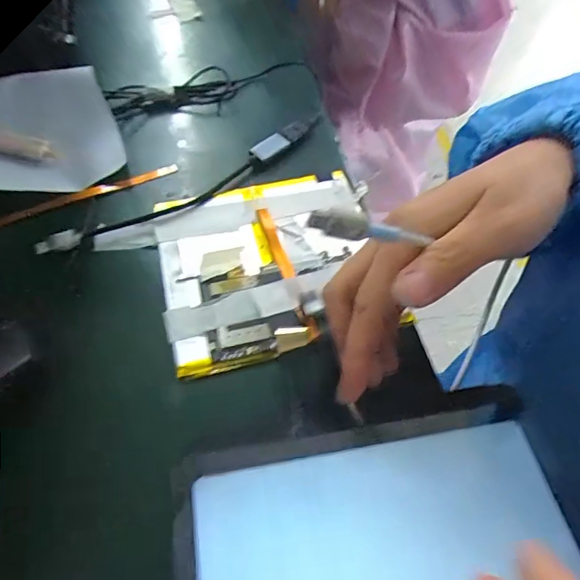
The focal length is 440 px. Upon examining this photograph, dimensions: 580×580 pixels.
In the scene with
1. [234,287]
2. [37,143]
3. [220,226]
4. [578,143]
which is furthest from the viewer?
[37,143]

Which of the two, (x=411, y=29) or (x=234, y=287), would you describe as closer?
(x=234, y=287)

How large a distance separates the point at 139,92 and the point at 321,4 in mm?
299

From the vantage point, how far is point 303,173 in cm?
31.1

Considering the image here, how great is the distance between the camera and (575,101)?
8.15 inches

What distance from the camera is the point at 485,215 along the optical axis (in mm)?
170

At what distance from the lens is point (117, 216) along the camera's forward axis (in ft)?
0.995

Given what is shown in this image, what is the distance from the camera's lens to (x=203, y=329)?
236mm

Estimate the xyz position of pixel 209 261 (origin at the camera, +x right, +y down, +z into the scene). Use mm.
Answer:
(-48, -17, 263)

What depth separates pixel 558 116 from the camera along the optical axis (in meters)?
0.205

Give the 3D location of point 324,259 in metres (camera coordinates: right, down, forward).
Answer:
(0.020, -0.018, 0.263)

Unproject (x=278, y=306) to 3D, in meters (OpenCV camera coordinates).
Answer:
(-0.006, 0.009, 0.242)

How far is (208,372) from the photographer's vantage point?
22.5 centimetres

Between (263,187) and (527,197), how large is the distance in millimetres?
168

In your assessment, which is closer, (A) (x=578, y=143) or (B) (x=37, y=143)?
(A) (x=578, y=143)

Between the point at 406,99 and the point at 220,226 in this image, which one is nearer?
the point at 220,226

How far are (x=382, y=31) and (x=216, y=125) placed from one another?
1.022 feet

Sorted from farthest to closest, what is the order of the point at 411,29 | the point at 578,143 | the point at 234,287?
the point at 411,29, the point at 234,287, the point at 578,143

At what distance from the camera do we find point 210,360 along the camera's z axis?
0.741 ft

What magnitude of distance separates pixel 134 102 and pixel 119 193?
0.093 m

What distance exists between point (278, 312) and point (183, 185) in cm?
13.2

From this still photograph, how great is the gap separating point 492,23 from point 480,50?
0.026 metres

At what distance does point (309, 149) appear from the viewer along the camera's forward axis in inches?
12.62
